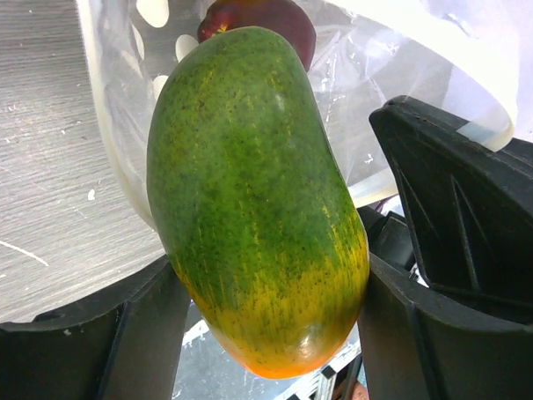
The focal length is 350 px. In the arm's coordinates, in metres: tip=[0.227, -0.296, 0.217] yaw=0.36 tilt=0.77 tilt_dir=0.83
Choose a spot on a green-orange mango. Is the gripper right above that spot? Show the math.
Green-orange mango: at (259, 203)
Going straight down, the gripper lands at: (111, 132)
Error right in the picture ≈ -0.026 m (measured in the arm's xy plane; from this camera angle, the point appears right of the landing spot)
Error up in the picture ≈ 0.046 m (measured in the arm's xy plane; from this camera angle, the point appears below the landing spot)
Picture right, in the arm's axes = (cos(yaw), sin(yaw)) = (cos(0.36), sin(0.36)) = (0.936, 0.352)
Picture up, in the arm's axes = (-sin(yaw), cos(yaw)) = (-0.352, 0.936)
Move = error right × picture right + error up × picture up = -0.026 × (0.936, 0.352) + 0.046 × (-0.352, 0.936) = (-0.041, 0.034) m
Target = tip + move = (0.227, -0.296) + (-0.041, 0.034) = (0.186, -0.262) m
Distance to move = √((-0.041)² + 0.034²) = 0.053 m
Lined up (within 0.02 m)? 0.053 ≥ 0.02, so no
